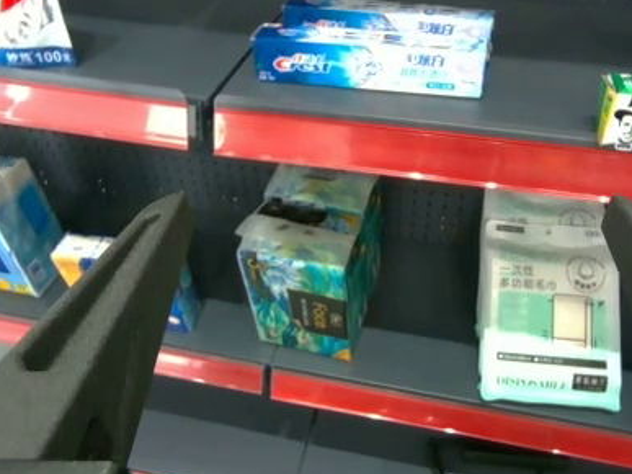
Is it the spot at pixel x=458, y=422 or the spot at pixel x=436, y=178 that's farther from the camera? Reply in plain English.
That's the spot at pixel x=458, y=422.
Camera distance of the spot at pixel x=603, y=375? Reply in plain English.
It's roughly 64.2 cm from the lens.
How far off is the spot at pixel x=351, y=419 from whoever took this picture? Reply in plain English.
About 101.5 cm from the camera.
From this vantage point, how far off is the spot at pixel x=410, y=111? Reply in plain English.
About 43.2 cm.
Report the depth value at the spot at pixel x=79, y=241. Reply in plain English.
70.3 cm from the camera.
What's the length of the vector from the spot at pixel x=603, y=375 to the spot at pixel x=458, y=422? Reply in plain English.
Approximately 19.1 cm.
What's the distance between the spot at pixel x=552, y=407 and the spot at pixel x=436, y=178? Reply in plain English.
It comes to 40.2 cm.
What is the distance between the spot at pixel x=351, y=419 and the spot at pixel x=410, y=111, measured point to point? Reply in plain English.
Best guess: 73.5 cm.
